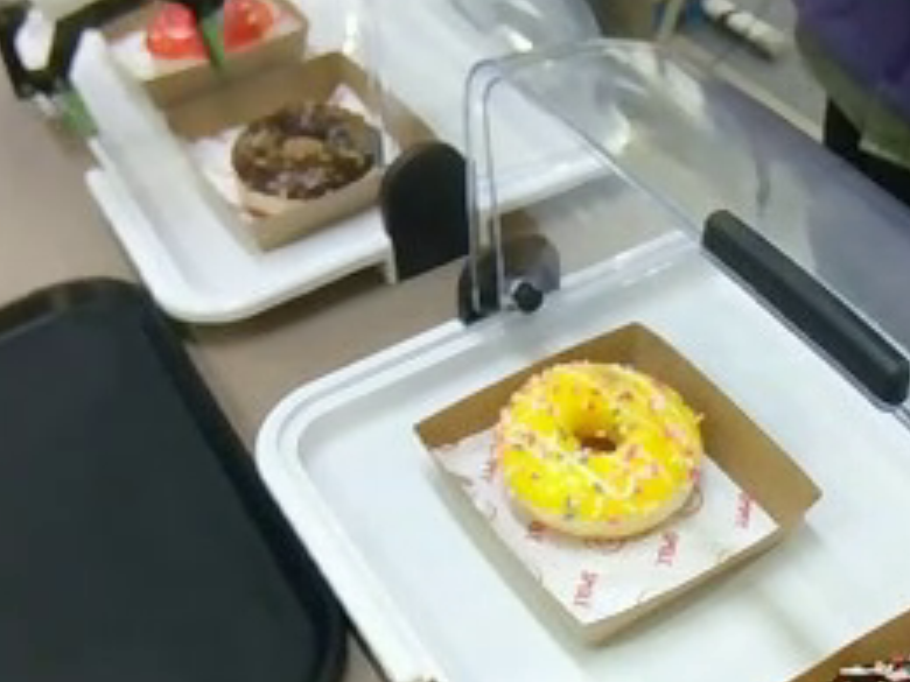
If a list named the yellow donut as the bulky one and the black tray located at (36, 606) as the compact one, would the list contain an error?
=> yes
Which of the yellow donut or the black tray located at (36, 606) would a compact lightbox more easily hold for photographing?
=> the yellow donut
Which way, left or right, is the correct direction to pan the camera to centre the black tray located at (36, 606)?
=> left
